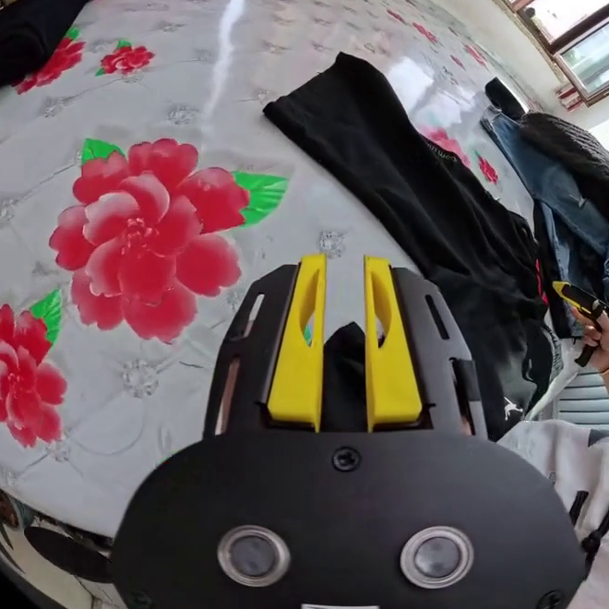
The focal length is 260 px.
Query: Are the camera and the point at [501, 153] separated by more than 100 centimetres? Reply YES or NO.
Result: NO
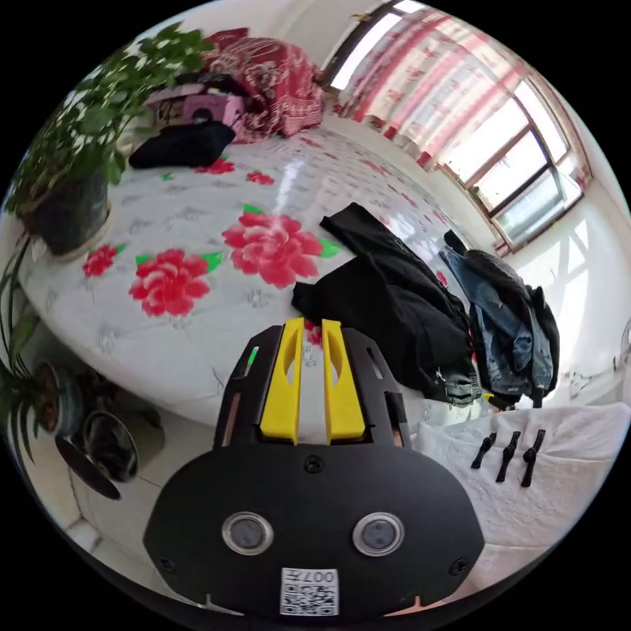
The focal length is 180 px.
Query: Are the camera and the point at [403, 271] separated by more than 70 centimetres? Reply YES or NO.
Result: NO
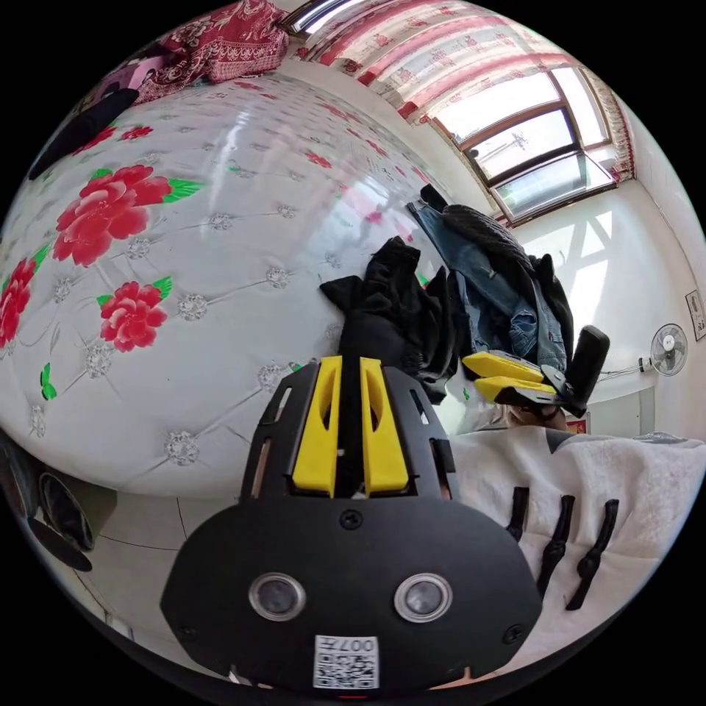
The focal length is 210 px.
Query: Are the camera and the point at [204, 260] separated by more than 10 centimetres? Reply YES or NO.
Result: YES
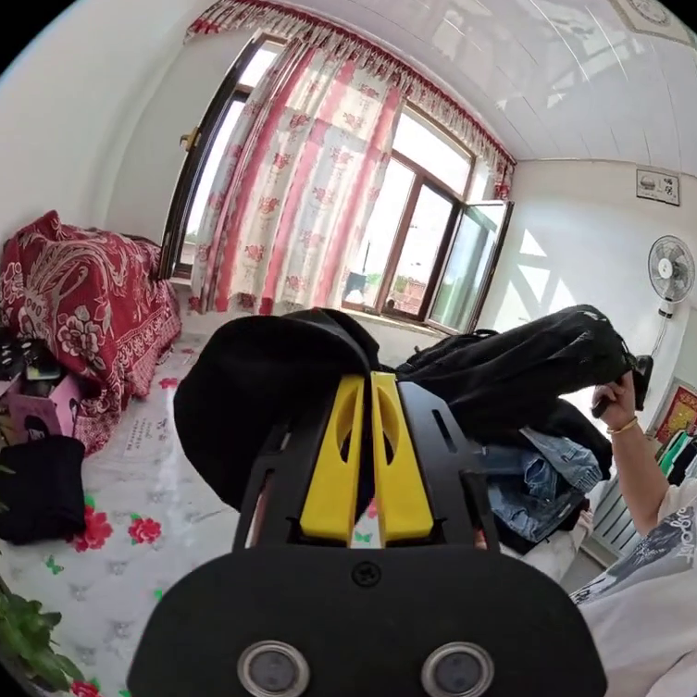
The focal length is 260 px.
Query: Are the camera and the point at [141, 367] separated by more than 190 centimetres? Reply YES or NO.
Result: NO
